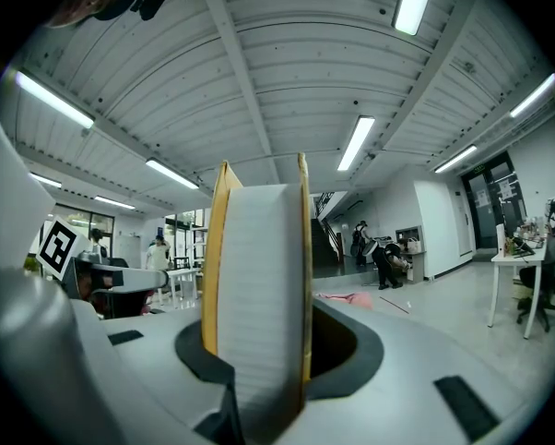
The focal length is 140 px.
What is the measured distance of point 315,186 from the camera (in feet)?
11.836

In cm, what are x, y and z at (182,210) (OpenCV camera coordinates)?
(-289.5, -39.0, 377.9)

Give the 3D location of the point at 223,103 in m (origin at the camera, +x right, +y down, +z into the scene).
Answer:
(-0.648, -1.412, 1.323)

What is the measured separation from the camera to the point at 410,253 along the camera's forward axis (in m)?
2.368

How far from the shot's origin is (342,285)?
3194 millimetres

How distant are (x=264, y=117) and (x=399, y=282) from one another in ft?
13.529

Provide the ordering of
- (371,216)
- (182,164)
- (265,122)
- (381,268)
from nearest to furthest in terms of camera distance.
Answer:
(265,122) < (182,164) < (381,268) < (371,216)

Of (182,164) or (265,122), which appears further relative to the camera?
(182,164)

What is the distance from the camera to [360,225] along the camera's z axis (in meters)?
4.263

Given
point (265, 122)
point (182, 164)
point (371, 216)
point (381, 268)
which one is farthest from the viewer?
point (371, 216)

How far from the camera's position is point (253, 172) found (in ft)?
9.565

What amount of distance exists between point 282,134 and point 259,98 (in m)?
0.700

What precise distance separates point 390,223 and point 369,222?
100.8 centimetres

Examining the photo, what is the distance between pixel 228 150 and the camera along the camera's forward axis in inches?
85.71

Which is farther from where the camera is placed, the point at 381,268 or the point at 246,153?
the point at 381,268

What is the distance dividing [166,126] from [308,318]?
2448 mm

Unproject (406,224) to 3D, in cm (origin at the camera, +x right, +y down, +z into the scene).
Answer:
(326.2, 3.7, 276.8)

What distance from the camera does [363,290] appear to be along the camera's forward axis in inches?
103.38

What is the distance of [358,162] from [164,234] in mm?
6837

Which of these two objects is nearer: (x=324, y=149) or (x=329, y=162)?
(x=324, y=149)

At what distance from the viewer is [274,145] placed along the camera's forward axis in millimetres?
2188

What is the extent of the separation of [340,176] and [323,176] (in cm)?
49.4

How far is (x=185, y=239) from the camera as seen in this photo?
556.6cm
